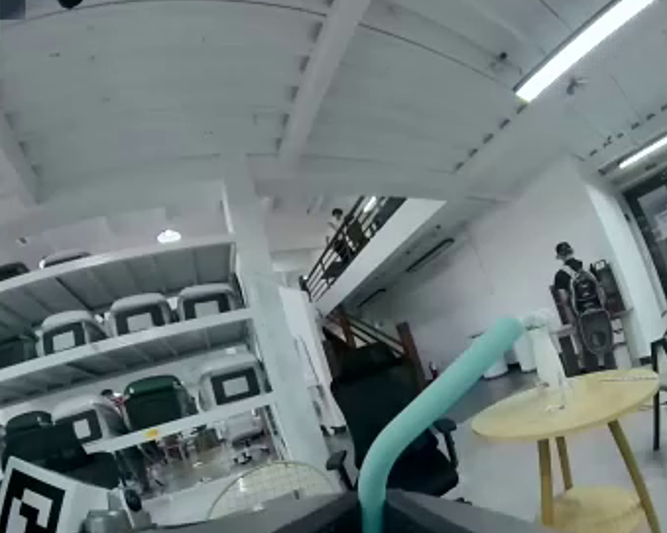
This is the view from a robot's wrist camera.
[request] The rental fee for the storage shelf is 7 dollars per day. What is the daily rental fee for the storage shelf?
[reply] 7 dollars per day
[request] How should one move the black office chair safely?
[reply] Hold it firmly by the backrest or armrests and move it slowly, keeping the path clear.
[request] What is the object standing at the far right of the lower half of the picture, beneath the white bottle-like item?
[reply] It is a round, light-coloured table with wooden legs and a lower shelf.
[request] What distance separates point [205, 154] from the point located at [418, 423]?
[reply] Approx. 2.71m
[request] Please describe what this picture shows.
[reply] The picture shows a wide-angle view of a white, high-ceilinged indoor workspace with storage shelves, furniture, an upper walkway and a person standing in the background.
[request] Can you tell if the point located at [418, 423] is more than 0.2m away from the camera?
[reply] No
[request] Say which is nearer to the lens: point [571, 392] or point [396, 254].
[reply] Point [571, 392]
